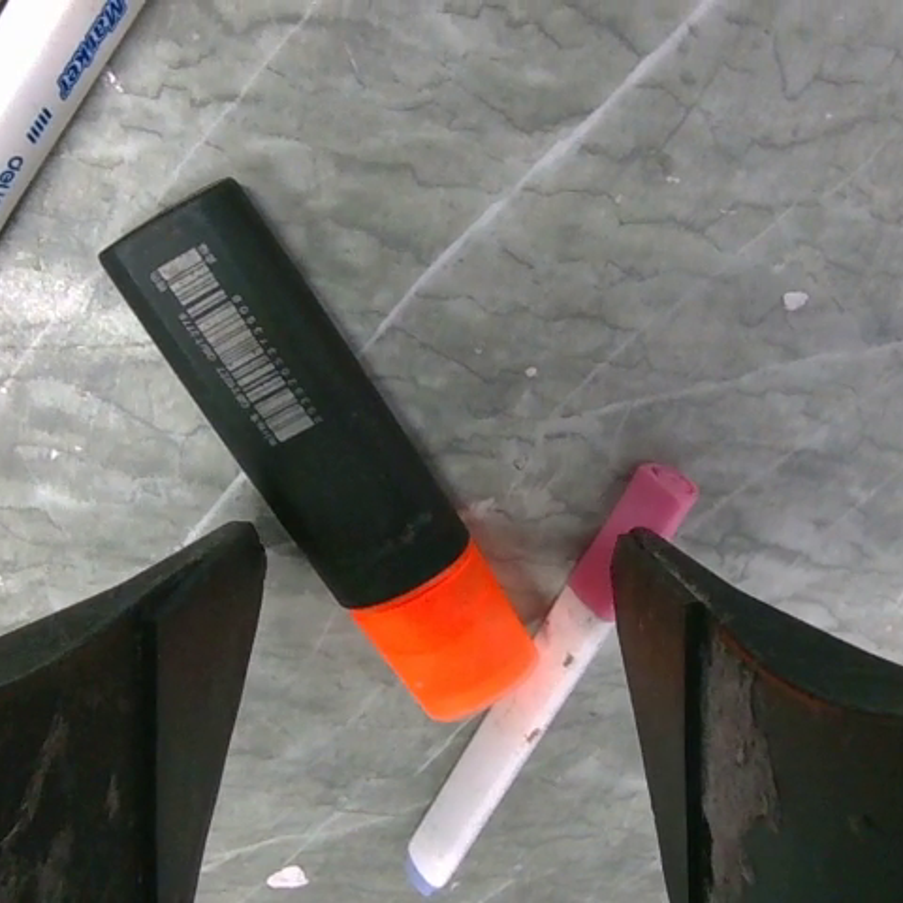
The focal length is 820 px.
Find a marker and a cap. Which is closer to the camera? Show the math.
Marker: pixel (32, 74), depth ≈ 10.6 cm
Cap: pixel (448, 634), depth ≈ 15.1 cm
Comparison: 10.6 < 15.1
Closer to the camera: marker
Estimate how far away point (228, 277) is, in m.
0.120
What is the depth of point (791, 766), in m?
0.063
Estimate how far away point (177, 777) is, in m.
0.106
